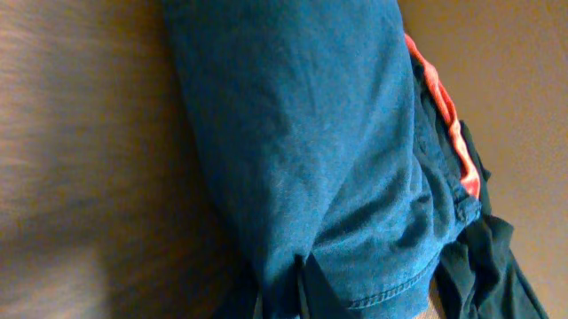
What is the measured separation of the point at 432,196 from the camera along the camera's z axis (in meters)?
0.17

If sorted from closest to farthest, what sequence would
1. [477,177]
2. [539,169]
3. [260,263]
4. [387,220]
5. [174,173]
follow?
[260,263]
[174,173]
[387,220]
[477,177]
[539,169]

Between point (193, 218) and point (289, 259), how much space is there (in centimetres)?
4.2

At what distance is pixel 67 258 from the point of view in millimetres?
75

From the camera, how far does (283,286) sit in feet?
0.27

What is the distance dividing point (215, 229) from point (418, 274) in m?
0.10

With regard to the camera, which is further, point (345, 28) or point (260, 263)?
point (345, 28)

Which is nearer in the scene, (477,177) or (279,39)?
(279,39)

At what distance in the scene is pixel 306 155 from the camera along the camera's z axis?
94 mm

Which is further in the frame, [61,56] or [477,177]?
[477,177]

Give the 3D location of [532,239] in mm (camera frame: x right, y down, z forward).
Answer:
(429, 139, 494)

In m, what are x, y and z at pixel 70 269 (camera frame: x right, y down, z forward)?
(-0.056, 0.029, 0.075)

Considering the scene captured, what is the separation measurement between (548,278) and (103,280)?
2.210ft

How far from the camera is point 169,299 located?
9.1 cm

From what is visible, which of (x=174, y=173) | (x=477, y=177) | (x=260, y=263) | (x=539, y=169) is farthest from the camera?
(x=539, y=169)

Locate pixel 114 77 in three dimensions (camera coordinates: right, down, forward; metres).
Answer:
(-0.059, -0.029, 0.099)

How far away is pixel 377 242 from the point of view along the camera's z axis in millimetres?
127

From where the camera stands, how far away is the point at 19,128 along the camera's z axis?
76 millimetres

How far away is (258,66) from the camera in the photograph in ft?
0.31

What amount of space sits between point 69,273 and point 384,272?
0.369ft

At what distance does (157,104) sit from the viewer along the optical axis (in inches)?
4.27

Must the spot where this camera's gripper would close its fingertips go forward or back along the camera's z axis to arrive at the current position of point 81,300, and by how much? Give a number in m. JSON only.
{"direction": "back", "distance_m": 0.021}

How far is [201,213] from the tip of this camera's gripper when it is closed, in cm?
3.6

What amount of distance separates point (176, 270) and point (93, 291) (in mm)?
24

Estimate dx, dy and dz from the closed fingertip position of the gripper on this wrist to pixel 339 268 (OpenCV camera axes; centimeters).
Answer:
(2.3, 0.9, 1.9)

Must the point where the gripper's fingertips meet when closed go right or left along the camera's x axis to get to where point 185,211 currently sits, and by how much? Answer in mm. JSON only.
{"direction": "left", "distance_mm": 35}

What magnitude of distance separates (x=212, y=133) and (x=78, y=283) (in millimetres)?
56
